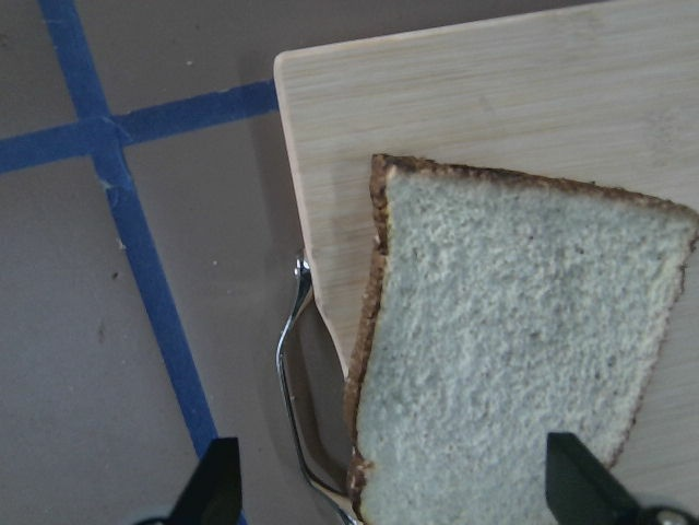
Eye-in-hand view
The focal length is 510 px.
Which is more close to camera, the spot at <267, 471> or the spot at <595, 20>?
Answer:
The spot at <595, 20>
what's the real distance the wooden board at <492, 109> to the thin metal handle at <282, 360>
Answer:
115 mm
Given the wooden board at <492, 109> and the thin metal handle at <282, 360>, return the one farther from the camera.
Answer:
The thin metal handle
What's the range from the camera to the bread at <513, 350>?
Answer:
164 mm
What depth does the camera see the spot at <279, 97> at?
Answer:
159 mm
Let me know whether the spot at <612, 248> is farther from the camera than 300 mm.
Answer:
No
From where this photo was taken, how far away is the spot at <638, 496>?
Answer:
209 mm
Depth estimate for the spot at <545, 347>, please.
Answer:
165 mm
